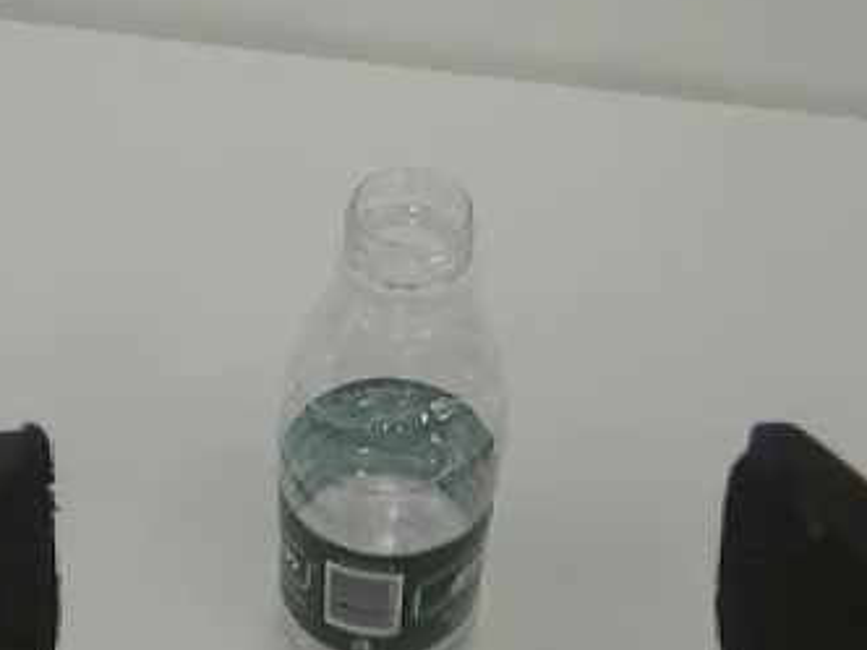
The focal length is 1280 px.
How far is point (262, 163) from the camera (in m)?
0.574
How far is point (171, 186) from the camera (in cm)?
55.6
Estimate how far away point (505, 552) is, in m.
0.421
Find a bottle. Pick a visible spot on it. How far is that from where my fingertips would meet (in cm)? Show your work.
Where the fingertips would meet: pixel (383, 473), depth ≈ 12.1 cm
Bottle: pixel (390, 442), depth ≈ 31.7 cm
Forward = object depth − fingertip depth = 31.7 − 12.1 = 19.6 cm
Right of the fingertips ≈ 0.0 cm
Down from the fingertips ≈ 3.3 cm
Straight-line distance = √(forward² + right² + down²) = √(19.6² + 0.0² + 3.3²) = 19.9 cm
